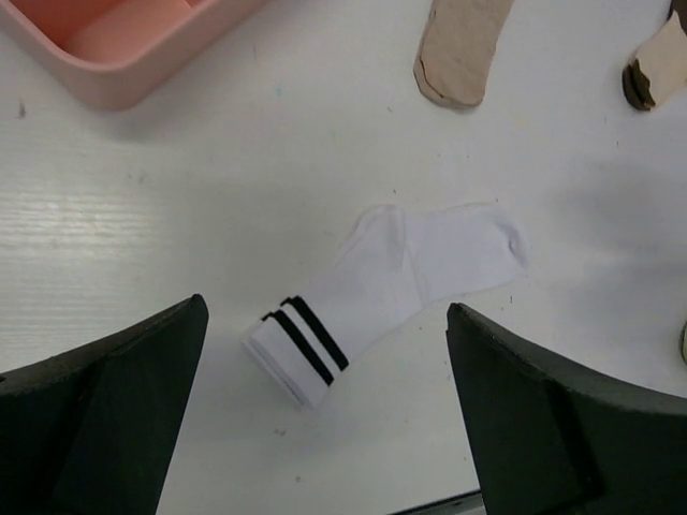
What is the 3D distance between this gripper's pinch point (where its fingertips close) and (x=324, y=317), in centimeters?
19.6

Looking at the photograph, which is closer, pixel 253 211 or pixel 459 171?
pixel 253 211

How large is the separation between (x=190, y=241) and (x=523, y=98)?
37.9 centimetres

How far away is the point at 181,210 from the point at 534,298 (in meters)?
0.358

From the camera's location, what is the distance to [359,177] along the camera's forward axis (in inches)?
14.30

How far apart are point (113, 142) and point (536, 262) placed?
0.408m

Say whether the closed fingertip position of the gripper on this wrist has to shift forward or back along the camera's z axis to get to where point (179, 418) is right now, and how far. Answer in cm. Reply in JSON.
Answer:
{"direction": "back", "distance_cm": 2.2}

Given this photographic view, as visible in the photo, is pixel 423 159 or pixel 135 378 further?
pixel 423 159

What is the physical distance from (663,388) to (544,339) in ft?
0.745

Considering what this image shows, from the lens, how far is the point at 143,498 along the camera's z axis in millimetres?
105

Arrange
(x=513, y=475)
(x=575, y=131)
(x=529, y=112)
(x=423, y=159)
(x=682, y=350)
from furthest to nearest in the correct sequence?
(x=682, y=350) → (x=575, y=131) → (x=529, y=112) → (x=423, y=159) → (x=513, y=475)

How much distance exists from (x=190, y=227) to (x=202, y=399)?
12.4 centimetres

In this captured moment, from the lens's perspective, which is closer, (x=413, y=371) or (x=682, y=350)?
(x=413, y=371)

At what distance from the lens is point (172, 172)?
0.300m

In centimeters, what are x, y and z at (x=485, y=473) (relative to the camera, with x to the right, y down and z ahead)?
(3.8, 5.6, 11.0)

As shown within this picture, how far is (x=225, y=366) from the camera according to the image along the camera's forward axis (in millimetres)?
308

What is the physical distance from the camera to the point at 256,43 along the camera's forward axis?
0.331 m

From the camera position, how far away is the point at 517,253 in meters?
0.437

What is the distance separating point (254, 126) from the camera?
32.7 cm

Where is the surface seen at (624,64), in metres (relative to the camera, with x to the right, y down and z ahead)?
(0.365, -0.253, 0.537)

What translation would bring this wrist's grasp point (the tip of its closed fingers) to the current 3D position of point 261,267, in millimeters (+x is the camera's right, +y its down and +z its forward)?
(-56, -12, 174)

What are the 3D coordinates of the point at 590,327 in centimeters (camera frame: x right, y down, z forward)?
(28.6, 7.8, 47.9)

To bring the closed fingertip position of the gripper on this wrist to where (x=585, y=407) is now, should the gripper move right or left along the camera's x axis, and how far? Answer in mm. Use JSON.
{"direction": "right", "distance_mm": 44}

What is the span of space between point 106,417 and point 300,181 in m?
0.270

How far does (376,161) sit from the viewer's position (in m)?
0.371

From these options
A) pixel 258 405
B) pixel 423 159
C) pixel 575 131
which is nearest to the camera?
pixel 258 405

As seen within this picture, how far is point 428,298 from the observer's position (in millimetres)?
387
